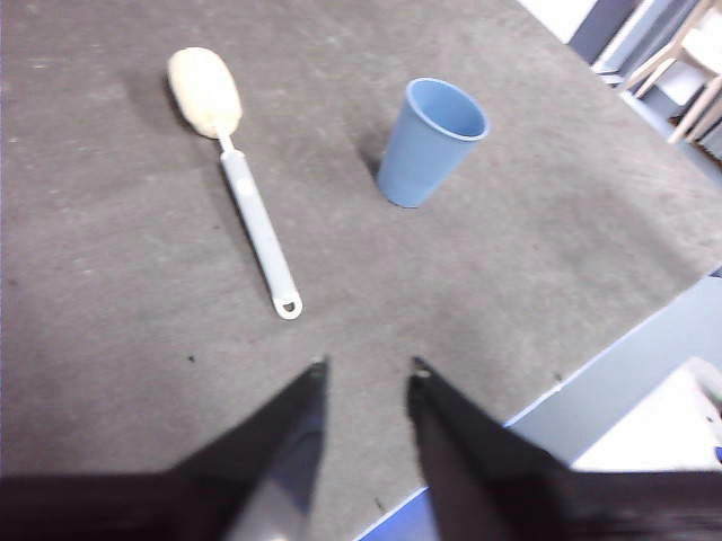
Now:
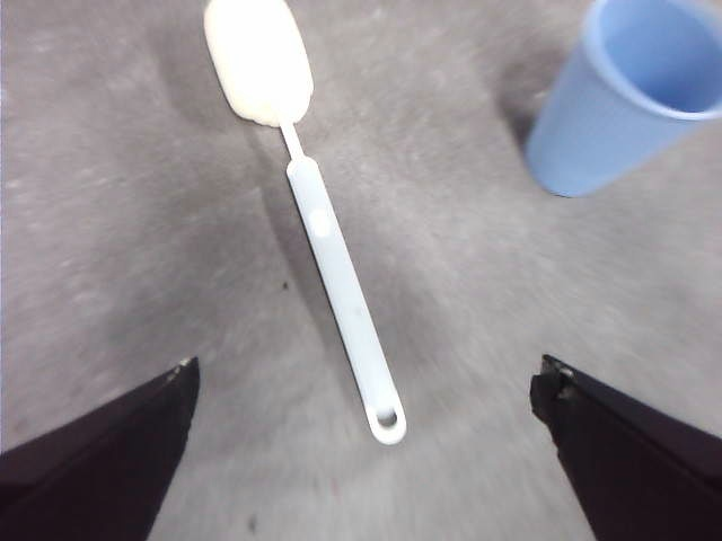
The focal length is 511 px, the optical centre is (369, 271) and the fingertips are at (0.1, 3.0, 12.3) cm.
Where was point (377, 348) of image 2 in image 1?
[282, 262]
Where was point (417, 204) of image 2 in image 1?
[308, 196]
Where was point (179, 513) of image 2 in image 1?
[138, 345]
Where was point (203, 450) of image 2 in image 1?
[156, 311]
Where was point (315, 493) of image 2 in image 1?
[237, 344]
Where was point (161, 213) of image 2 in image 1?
[127, 173]
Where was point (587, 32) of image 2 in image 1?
[408, 95]
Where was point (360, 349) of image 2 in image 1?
[270, 262]
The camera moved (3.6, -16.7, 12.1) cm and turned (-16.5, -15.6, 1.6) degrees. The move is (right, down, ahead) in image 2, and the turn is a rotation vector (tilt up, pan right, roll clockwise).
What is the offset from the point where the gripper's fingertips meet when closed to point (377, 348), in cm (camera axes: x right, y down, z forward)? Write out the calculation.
Same point in image 1: (282, 262)
Lens distortion: small
Corrected for the turn = (282, 262) rotated by (16.5, 15.6, -1.6) degrees = (420, 110)
Shift in y = 110 − 348 = -238 px
Pixels from centre = 110 − 271 = -161 px
Depth = (focal length × move down − pixels from centre × move ahead) ÷ shift = (511 × (-16.7) − (-161) × 12.1) ÷ (-238) = (-8533.7 − (-1948.1)) ÷ (-238) = -6585.6 ÷ (-238) = 27.7 cm
Right of the camera = (x − centre x) × depth ÷ focal length = (377 − 369) × 27.7 ÷ 511 = 0.4 cm
Down from the camera = (y − centre y) × depth ÷ focal length = (348 − 271) × 27.7 ÷ 511 = 4.2 cm
From the fingertips = (right, down, depth) − fingertips = (0.4, 4.2, 27.7) − (0.1, 3.0, 12.3) = (0.3, 1.2, 15.4) cm
Is that point where the fingertips would close? no
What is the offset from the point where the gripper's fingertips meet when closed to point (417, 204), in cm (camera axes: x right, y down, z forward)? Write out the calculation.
Same point in image 1: (308, 196)
Lens distortion: small
Corrected for the turn = (308, 196) rotated by (16.5, 15.6, -1.6) degrees = (445, 33)
Shift in y = 33 − 204 = -171 px
Pixels from centre = 33 − 271 = -238 px
Depth = (focal length × move down − pixels from centre × move ahead) ÷ shift = (511 × (-16.7) − (-238) × 12.1) ÷ (-171) = (-8533.7 − (-2879.8)) ÷ (-171) = -5653.9 ÷ (-171) = 33.1 cm
Right of the camera = (x − centre x) × depth ÷ focal length = (417 − 369) × 33.1 ÷ 511 = 3.1 cm
Down from the camera = (y − centre y) × depth ÷ focal length = (204 − 271) × 33.1 ÷ 511 = -4.3 cm
From the fingertips = (right, down, depth) − fingertips = (3.1, -4.3, 33.1) − (0.1, 3.0, 12.3) = (3.0, -7.3, 20.8) cm
Is that point where the fingertips would close? no
